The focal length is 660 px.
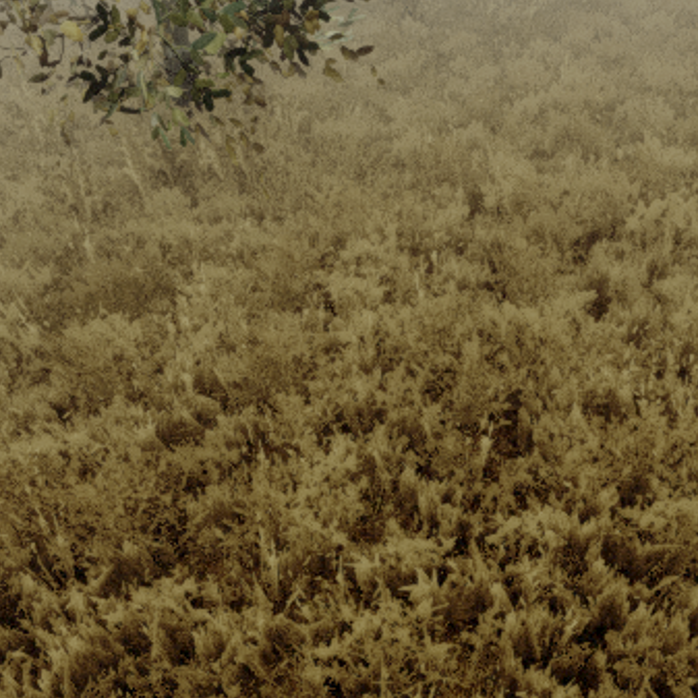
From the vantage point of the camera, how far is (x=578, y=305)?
490cm

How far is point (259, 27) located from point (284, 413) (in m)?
4.04

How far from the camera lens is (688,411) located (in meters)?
3.62

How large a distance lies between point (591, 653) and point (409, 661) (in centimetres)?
91

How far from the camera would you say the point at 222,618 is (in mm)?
3119

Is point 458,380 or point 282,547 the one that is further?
point 458,380

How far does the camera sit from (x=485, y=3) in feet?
41.7

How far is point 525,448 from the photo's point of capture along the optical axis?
4.19 meters

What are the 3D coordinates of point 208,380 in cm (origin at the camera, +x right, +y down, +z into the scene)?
(-99, 25, 495)

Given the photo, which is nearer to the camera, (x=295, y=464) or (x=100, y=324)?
(x=295, y=464)

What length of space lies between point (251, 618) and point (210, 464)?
1037 millimetres

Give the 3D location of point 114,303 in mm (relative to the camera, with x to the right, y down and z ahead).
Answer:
(-1868, -332, 5733)

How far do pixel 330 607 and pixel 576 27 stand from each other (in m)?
11.3

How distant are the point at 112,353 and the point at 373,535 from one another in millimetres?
2310

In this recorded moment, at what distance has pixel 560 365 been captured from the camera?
4.29m

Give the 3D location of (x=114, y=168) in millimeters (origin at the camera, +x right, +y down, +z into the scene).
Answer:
(-2575, -1968, 8102)

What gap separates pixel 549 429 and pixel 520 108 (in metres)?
5.50

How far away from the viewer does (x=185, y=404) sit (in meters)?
4.74

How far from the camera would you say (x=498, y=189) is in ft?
20.3

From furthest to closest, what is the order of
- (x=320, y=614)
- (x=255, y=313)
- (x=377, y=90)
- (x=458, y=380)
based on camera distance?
(x=377, y=90) → (x=255, y=313) → (x=458, y=380) → (x=320, y=614)

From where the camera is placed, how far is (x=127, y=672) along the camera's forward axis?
10.5ft

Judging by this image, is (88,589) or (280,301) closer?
(88,589)

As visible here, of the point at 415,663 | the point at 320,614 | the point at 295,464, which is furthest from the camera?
the point at 295,464
